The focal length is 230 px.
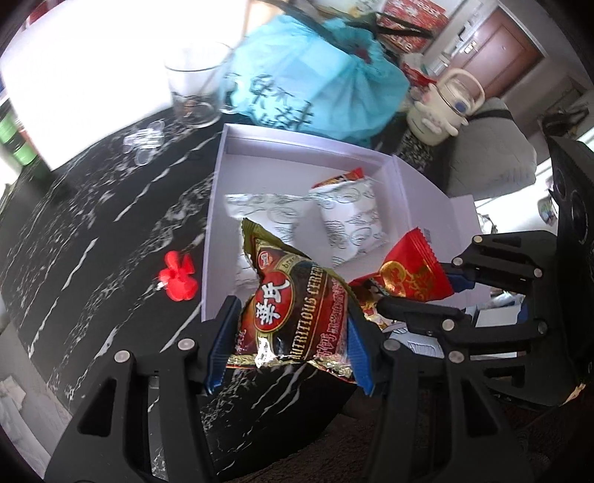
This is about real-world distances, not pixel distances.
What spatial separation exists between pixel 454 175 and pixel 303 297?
0.528m

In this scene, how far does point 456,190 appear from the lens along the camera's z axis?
0.405 metres

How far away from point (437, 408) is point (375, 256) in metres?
0.253

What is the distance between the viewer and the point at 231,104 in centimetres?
28.0

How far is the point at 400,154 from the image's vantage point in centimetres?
37.7

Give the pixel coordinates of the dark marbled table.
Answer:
[93,208]

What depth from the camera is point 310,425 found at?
0.225m

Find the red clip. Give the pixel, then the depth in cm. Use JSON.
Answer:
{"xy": [177, 277], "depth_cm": 21.6}

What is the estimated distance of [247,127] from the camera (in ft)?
0.798

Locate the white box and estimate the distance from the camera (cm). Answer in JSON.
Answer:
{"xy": [423, 193], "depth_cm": 30.0}

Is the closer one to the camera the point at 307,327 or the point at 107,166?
the point at 307,327

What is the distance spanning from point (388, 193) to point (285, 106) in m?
0.177

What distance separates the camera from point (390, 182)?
0.287 meters

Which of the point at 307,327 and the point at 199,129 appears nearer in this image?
the point at 307,327

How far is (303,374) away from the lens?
0.243 meters

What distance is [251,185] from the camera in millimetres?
287

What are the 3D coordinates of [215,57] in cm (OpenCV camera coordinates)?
(-10.2, -24.5, 21.2)

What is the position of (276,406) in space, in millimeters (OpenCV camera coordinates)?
(-20, 197, 224)

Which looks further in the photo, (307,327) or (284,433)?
(284,433)

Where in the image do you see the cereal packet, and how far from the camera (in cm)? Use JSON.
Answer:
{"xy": [297, 308], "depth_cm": 9.7}

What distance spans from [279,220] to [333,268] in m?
0.107
